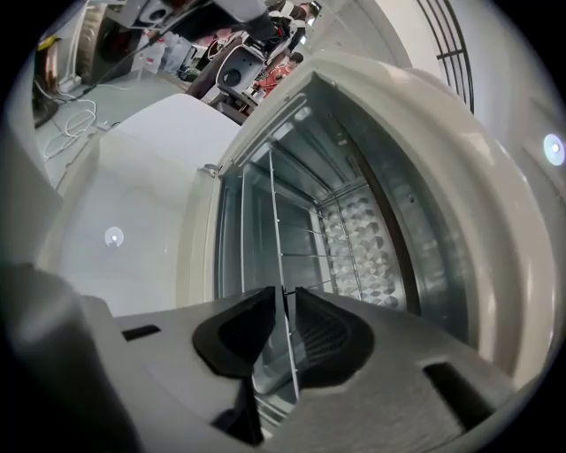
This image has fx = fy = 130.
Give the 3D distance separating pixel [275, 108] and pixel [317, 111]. Around 5.1 cm.
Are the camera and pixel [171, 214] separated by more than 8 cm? yes
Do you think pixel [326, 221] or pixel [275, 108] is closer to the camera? It's pixel [275, 108].
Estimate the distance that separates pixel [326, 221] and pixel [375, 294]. It comes to 17.3 cm.
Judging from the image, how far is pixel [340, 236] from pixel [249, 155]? My estimate is 22.3 cm.
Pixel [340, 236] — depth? About 25.7 cm from the camera.
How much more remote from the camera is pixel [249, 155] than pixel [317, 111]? Approximately 5.7 cm.
